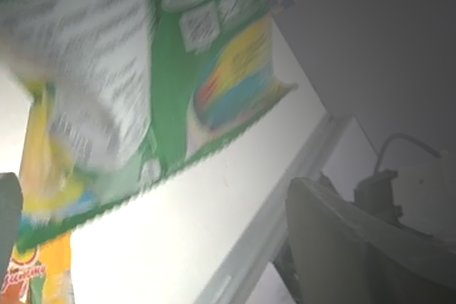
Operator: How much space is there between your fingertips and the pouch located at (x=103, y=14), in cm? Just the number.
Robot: 5.7
